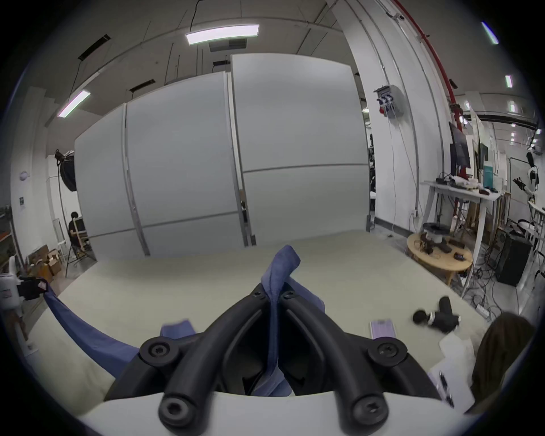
Looking at the spot at (405, 232) and the spot at (360, 272), the one further back is the spot at (405, 232).
When the spot at (211, 187) and the spot at (335, 209) are compared by camera distance, the farther is the spot at (335, 209).
The distance from the camera to the spot at (316, 159) comes out to 1.24 m.
Looking through the camera, the spot at (328, 185) is about 1.31 m away.
Seen from the camera, the spot at (260, 178) lies at a depth of 1.21 m.
